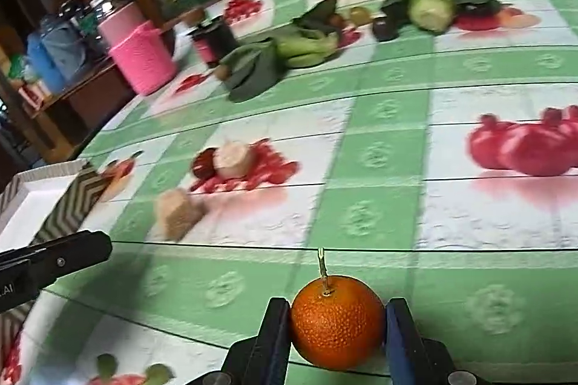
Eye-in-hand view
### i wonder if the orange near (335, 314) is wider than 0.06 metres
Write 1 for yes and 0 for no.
0

